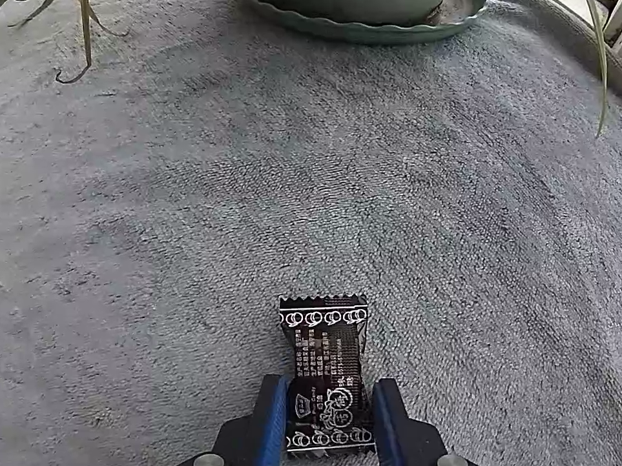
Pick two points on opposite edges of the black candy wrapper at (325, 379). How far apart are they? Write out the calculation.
Actual span ≈ 5.0 cm
Endpoints: (323, 296), (328, 451)
Apparent span = √((328 - 323)² + (451 - 296)²) = 155 px
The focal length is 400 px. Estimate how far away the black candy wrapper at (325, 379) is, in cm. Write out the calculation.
Depth = focal length · actual span / apparent span = 400 · 5.0 / 155 = 12.9 cm
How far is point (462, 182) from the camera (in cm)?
14.9
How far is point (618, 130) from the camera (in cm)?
16.5
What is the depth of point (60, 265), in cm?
13.8
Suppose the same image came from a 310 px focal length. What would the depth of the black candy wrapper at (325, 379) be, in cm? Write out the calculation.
Depth = focal length · actual span / apparent span = 310 · 5.0 / 155 = 10.0 cm
